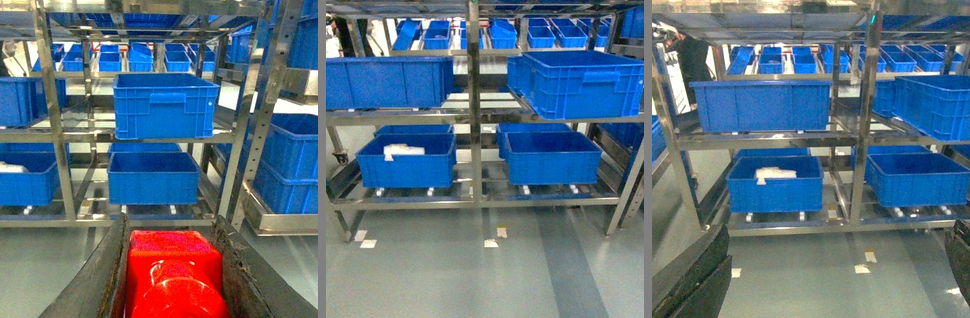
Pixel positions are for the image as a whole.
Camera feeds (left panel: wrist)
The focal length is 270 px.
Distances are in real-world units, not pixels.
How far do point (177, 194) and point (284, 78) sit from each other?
2.109 ft

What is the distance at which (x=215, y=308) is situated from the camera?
0.223 ft

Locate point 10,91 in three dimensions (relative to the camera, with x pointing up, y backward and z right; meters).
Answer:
(0.242, -0.918, -0.527)

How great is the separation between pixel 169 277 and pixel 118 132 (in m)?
0.782

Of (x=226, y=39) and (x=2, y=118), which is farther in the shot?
(x=226, y=39)

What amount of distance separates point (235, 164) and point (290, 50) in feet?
1.391

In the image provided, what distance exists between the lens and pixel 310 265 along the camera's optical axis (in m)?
1.326

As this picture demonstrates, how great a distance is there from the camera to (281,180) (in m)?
1.039

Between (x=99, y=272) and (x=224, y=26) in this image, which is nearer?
(x=99, y=272)

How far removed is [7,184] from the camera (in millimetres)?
1153

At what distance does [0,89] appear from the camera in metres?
0.912

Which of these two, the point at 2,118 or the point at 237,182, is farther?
the point at 237,182

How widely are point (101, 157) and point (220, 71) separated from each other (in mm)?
947

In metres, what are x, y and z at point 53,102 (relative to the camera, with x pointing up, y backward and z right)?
(0.189, -0.871, -0.353)

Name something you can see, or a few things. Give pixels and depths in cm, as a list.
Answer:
- red block (173, 279): 7.5 cm

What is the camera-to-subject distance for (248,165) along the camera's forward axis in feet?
3.599

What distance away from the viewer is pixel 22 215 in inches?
45.85

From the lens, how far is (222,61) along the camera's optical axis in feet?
4.873
